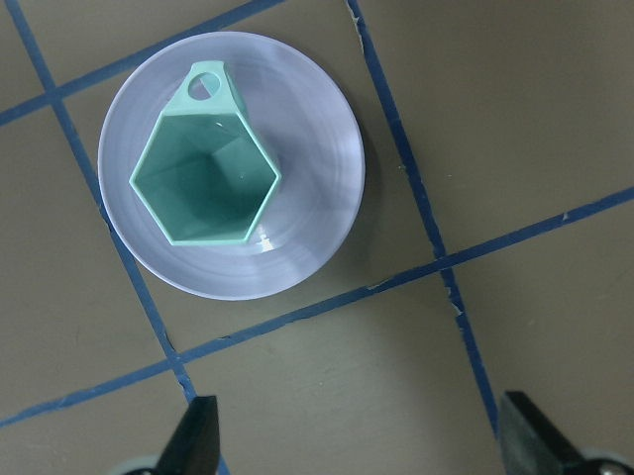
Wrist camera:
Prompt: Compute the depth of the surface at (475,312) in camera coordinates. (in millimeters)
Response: 382 mm

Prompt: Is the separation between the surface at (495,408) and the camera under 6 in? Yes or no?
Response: no

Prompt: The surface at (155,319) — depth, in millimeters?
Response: 391 mm

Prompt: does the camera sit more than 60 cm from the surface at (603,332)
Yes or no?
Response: no

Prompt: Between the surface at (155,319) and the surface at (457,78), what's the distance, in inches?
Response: 12.4 in

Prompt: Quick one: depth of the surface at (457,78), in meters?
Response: 0.353 m

